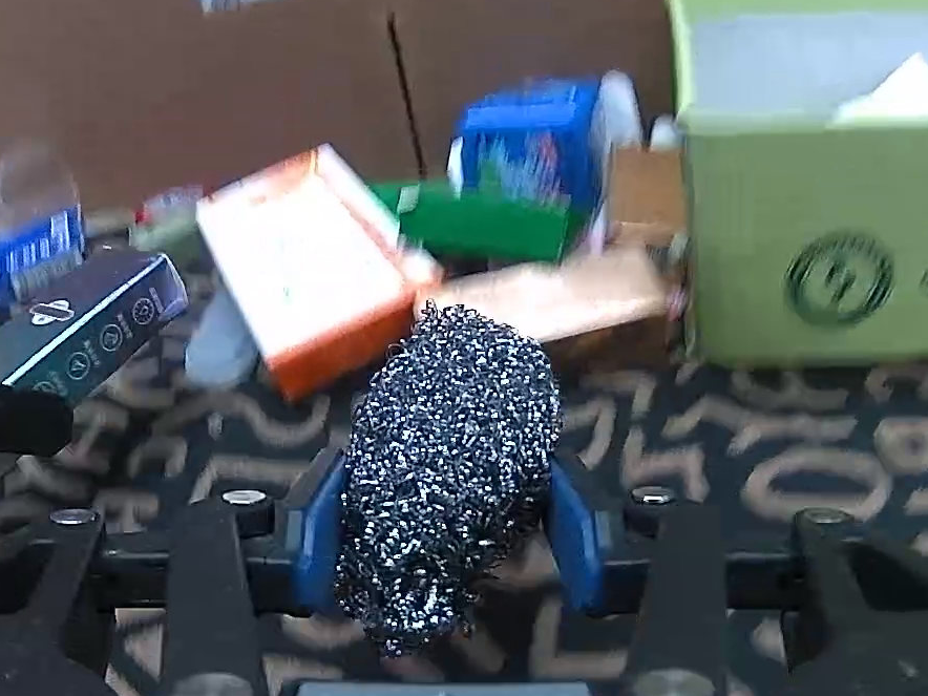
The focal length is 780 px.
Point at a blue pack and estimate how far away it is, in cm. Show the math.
Position in the image: (530, 135)
Opposite edges: (462, 147), (593, 146)
Span in the image = √((593 - 462)² + (147 - 146)²) = 131 px
Real span ≈ 5.6 cm
Distance = focal length × real span / span in the image = 780 × 5.6 / 131 = 33.3 cm
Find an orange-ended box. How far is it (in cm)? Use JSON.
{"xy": [314, 264], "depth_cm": 29.1}
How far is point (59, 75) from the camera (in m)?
0.434
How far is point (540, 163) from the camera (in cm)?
32.1
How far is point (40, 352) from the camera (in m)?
0.196
